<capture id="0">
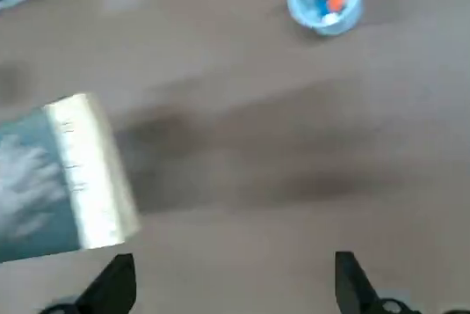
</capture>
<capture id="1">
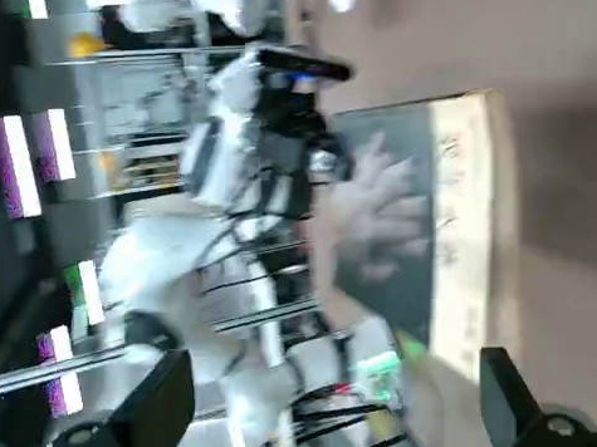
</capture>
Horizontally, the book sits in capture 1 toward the right.
